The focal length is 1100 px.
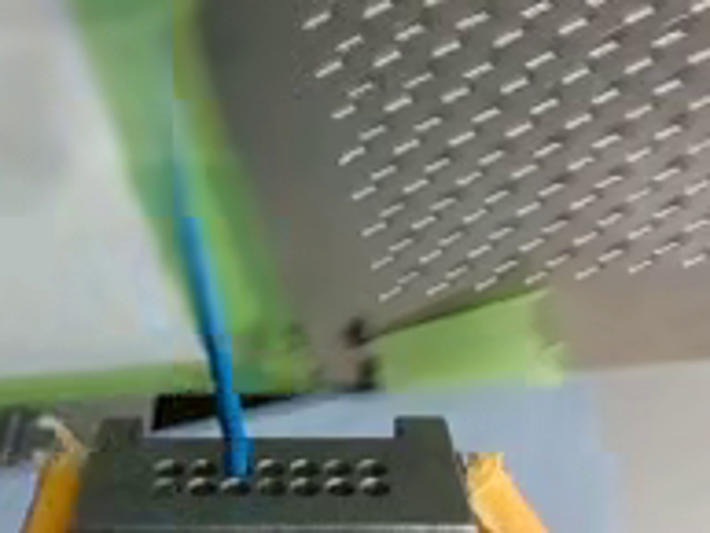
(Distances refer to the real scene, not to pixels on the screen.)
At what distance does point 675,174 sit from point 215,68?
0.563ft

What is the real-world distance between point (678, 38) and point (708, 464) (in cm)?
59.5

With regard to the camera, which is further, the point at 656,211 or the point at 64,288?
the point at 64,288

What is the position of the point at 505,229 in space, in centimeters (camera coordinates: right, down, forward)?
(5.9, -1.4, 44.6)

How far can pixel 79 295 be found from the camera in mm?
484

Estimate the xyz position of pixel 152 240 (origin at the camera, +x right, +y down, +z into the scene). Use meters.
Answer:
(-0.084, -0.011, 0.454)

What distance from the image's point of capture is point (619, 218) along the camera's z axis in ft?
1.439

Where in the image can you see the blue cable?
(204,306)

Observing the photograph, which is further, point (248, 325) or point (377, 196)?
point (248, 325)

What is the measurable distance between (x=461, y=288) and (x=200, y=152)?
0.415 ft

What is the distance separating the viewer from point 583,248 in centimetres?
45.0

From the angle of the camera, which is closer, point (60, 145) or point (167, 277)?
point (60, 145)

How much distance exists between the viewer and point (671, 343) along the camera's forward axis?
0.492m

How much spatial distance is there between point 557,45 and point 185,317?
20.5cm

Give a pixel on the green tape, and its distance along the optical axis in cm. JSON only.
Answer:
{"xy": [112, 31], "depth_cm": 37.8}

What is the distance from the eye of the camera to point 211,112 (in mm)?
404

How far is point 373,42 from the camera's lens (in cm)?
38.0

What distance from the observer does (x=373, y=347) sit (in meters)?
0.496

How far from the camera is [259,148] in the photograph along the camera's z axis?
416 millimetres
